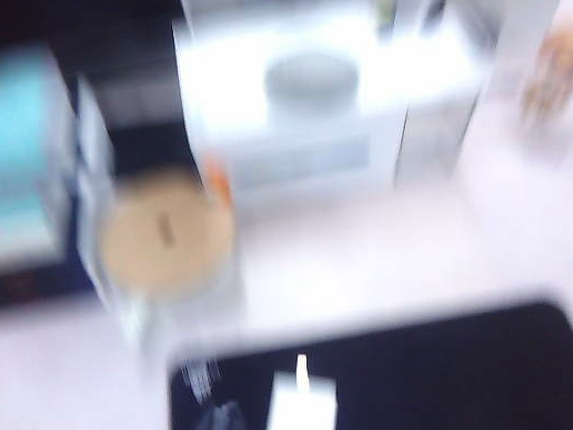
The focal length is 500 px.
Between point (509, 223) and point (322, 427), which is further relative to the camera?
point (509, 223)

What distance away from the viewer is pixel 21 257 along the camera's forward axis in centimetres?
40.3

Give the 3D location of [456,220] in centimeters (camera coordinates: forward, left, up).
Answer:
(45.3, -15.0, -0.5)

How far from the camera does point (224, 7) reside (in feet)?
1.447

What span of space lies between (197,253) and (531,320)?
261mm

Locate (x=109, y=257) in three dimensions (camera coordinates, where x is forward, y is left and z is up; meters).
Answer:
(0.365, 0.129, -0.031)

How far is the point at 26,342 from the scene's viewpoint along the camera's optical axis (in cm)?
41.7

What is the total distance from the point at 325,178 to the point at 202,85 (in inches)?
5.14

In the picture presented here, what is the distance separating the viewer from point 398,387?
0.377 m

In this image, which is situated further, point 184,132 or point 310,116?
point 184,132

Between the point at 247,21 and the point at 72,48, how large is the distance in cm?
16.3

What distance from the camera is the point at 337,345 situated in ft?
1.302

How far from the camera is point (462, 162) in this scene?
48.6 centimetres

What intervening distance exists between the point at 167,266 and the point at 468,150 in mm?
308

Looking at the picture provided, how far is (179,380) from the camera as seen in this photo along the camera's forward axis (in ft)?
1.275

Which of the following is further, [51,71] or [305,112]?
[51,71]

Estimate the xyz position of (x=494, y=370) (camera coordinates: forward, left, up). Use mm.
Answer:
(380, -153, -114)

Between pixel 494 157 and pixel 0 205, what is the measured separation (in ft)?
1.413

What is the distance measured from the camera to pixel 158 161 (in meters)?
0.500

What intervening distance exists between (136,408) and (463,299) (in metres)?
0.270

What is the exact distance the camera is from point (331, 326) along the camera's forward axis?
407mm
